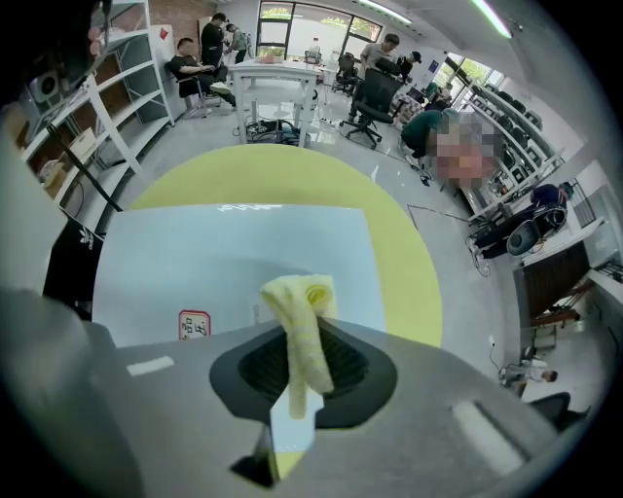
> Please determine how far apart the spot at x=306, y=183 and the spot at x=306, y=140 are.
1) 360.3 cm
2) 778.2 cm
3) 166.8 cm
3) 166.8 cm
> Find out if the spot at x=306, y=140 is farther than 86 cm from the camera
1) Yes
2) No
1) Yes
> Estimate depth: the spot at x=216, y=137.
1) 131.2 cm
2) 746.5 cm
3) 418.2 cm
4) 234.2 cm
1) 131.2 cm
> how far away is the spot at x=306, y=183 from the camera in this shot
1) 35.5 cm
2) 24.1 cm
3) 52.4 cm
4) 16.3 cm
2) 24.1 cm
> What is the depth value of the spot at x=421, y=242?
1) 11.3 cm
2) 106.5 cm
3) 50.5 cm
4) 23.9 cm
4) 23.9 cm
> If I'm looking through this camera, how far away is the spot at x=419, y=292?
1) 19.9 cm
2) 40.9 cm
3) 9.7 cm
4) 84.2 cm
1) 19.9 cm
